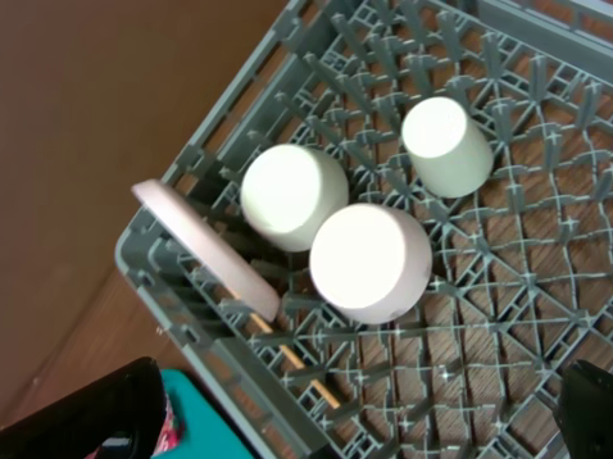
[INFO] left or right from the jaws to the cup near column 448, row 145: right
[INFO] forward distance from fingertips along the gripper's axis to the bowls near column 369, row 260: 25 centimetres
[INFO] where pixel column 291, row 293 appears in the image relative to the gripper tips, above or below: above
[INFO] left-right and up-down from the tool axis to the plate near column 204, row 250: 12 centimetres left, 8 centimetres down
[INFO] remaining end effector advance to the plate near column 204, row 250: 22 centimetres
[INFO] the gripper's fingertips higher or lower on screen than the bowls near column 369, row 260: lower
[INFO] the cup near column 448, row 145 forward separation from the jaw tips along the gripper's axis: 27 centimetres
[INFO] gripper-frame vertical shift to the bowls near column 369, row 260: 11 centimetres down
